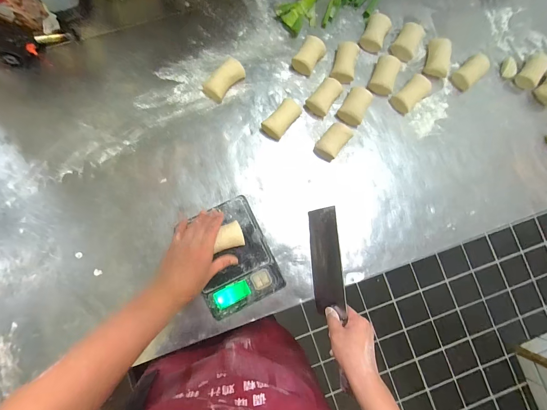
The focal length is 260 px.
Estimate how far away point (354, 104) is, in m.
0.57
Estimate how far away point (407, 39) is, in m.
0.58
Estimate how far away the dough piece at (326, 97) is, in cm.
57.6
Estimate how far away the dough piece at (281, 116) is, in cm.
56.1
